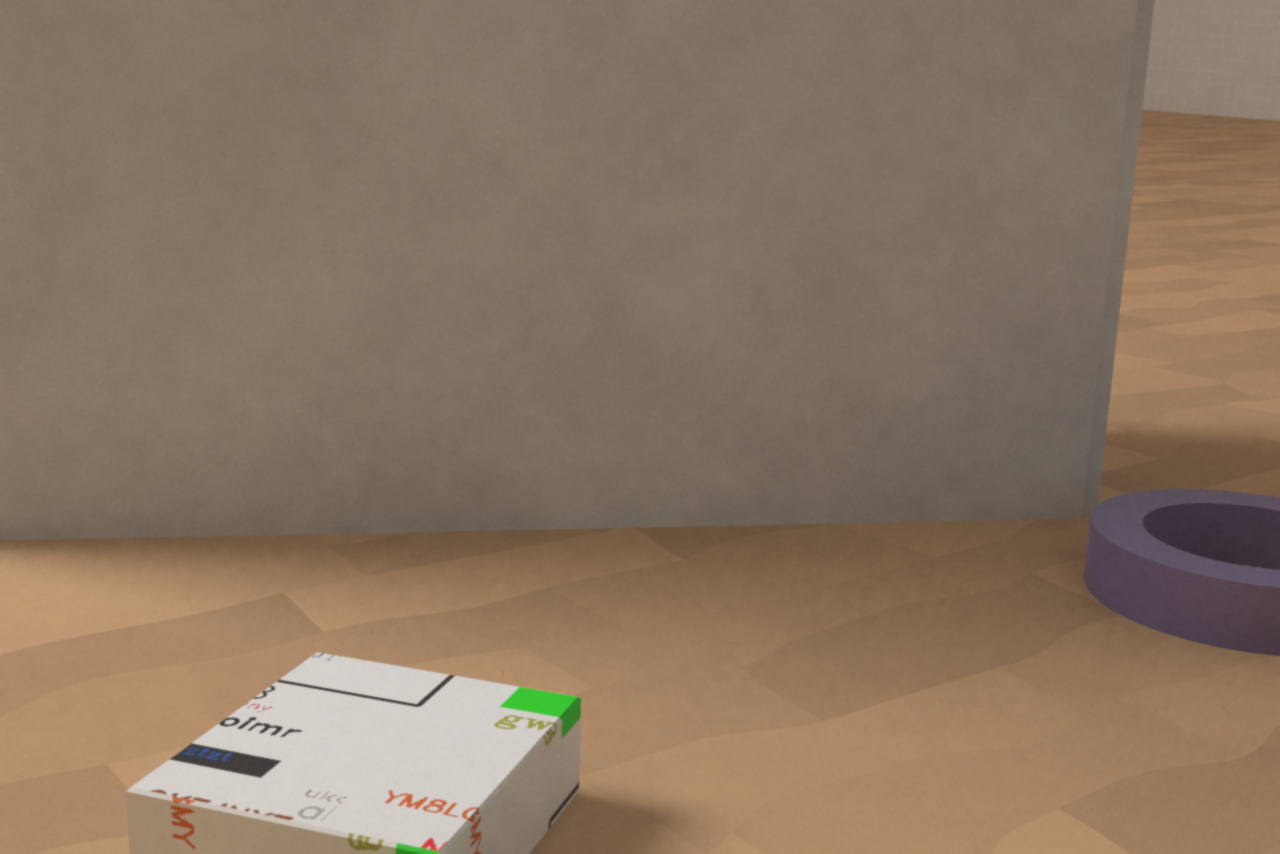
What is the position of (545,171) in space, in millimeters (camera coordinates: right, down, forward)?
(-36, -96, 588)

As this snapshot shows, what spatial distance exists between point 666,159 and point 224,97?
0.537 feet

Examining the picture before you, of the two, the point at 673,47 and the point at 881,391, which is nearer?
the point at 673,47

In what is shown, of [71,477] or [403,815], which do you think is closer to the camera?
[403,815]

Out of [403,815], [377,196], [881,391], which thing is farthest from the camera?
[881,391]

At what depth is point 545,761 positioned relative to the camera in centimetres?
38.6

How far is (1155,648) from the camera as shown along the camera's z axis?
20.65 inches

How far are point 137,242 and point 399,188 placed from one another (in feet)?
0.319

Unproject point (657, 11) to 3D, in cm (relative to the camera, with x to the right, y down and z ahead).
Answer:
(0.6, -15.4, 57.9)

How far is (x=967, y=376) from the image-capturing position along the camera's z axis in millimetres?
636

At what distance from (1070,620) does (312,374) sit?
0.293m

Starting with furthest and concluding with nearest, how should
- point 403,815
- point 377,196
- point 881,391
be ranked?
point 881,391 > point 377,196 > point 403,815

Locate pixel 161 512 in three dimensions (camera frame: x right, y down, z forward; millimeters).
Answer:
(-183, 33, 599)

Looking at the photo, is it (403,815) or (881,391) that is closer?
(403,815)

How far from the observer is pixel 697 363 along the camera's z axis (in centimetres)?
61.7

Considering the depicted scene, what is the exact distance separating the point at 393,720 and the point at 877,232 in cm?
31.1

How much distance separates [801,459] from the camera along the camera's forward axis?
63.4cm

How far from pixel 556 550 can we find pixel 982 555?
16.6 centimetres

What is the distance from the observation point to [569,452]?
618mm

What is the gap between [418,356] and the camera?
0.599 metres

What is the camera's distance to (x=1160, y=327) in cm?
109.4

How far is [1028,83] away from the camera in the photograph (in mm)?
609

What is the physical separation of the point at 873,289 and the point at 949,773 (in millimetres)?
241
